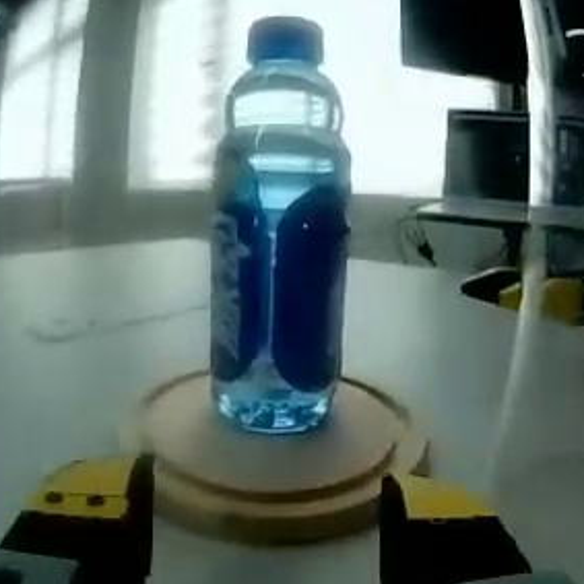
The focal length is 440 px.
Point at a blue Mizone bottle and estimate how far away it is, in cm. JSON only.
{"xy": [283, 159], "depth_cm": 18.8}
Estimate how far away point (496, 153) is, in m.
0.937
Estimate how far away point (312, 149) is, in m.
0.190
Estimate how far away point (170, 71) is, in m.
1.934
